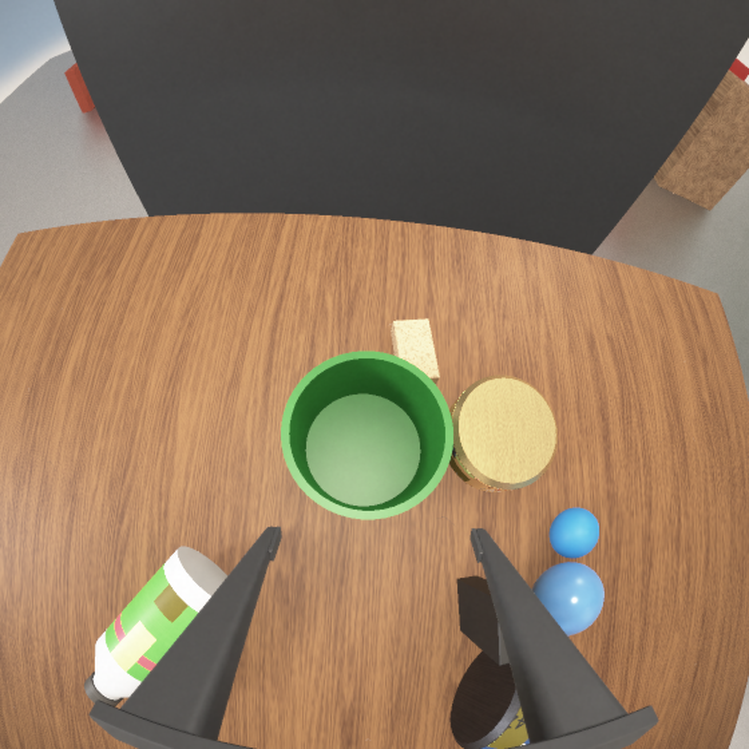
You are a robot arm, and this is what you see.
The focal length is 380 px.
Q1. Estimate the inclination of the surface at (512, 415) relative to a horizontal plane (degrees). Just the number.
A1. 0

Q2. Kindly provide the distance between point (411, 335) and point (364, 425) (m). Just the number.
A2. 0.079

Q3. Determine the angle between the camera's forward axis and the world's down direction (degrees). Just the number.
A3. 21

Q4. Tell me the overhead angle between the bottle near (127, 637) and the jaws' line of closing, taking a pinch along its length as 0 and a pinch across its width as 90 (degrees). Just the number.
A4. 51

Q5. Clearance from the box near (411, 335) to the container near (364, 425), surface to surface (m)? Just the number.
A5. 0.009

